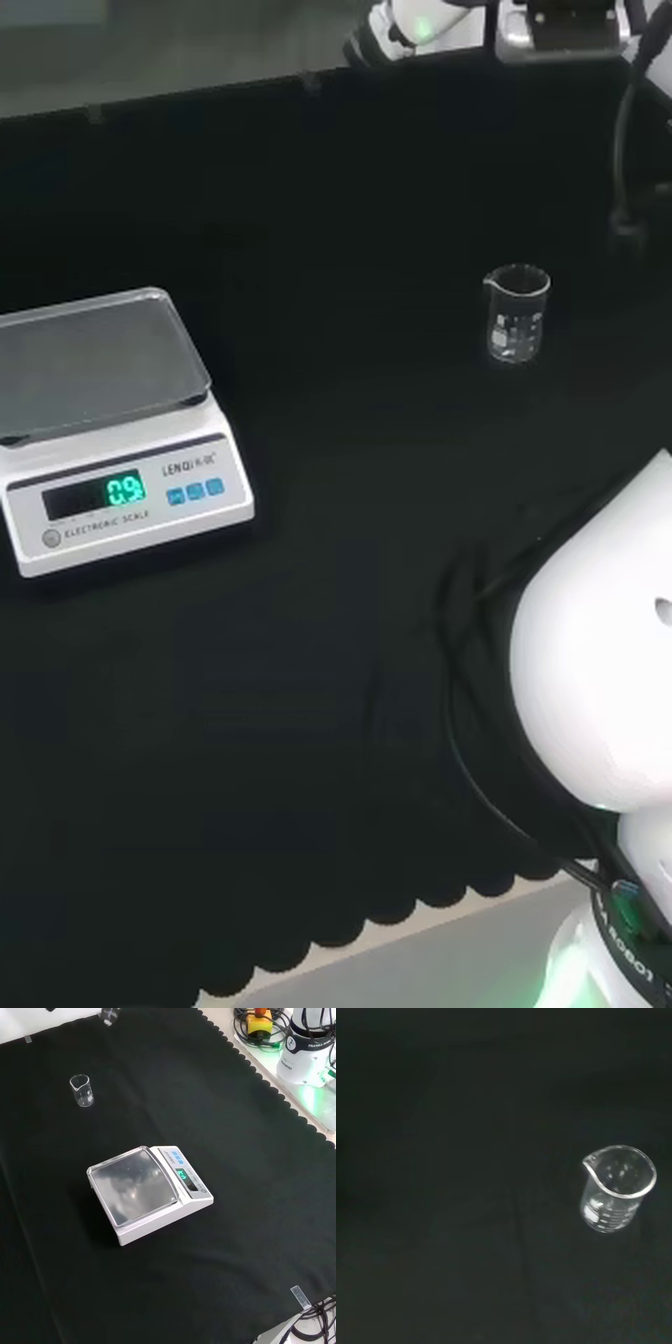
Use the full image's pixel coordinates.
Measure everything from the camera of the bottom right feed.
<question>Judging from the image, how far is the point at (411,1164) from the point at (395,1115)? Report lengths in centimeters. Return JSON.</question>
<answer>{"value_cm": 7.4}</answer>
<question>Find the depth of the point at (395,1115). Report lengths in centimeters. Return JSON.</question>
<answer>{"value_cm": 49.9}</answer>
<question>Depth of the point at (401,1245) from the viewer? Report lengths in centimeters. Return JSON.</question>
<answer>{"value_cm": 41.3}</answer>
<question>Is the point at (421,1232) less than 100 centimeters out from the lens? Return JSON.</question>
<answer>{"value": true}</answer>
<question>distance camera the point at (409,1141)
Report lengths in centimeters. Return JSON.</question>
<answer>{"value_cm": 47.9}</answer>
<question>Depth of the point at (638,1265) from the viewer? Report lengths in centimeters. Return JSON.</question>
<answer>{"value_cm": 40.4}</answer>
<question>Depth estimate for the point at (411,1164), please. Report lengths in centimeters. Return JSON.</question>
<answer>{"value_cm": 46.3}</answer>
